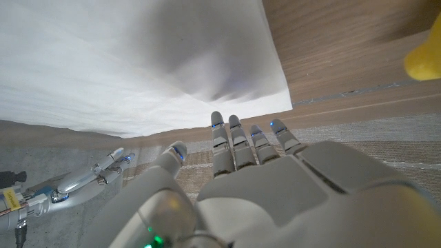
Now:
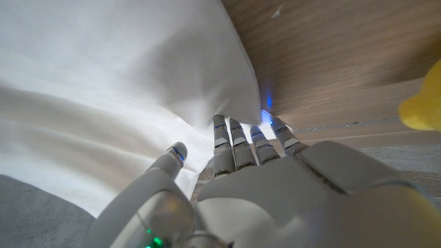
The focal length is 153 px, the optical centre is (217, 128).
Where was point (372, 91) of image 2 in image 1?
[375, 50]
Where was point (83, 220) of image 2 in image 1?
[77, 212]
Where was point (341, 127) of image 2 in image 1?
[337, 97]
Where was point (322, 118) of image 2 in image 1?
[320, 87]
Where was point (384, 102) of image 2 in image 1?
[383, 64]
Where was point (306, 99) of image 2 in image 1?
[309, 62]
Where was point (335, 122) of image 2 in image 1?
[332, 91]
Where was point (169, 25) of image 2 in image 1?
out of view
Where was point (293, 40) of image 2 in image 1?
out of view
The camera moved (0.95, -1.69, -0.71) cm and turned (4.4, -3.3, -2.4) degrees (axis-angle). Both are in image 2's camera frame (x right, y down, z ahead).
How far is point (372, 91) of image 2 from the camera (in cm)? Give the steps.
In image 1: (375, 50)
Lens distortion: small, but non-square pixels can throw off triangulation
Estimated depth ≈ 14.1 cm
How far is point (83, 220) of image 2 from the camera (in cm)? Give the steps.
In image 1: (77, 212)
Lens distortion: small, but non-square pixels can throw off triangulation
Estimated depth ≈ 77.1 cm
